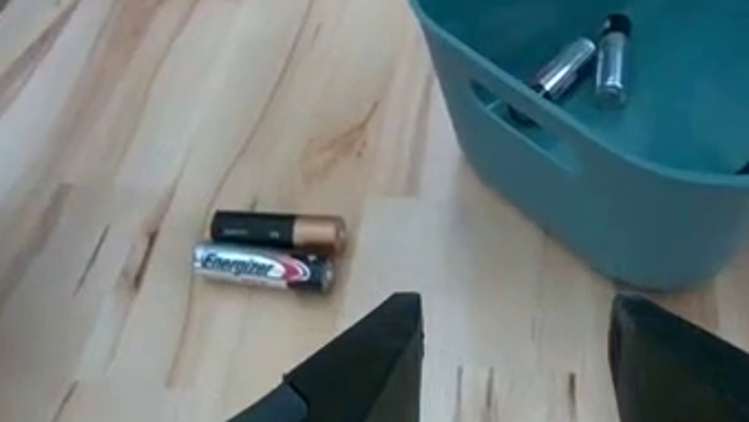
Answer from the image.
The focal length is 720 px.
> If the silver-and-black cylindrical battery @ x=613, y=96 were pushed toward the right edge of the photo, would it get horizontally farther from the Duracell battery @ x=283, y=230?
Yes
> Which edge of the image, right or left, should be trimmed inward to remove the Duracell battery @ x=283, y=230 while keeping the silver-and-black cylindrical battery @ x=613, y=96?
Left
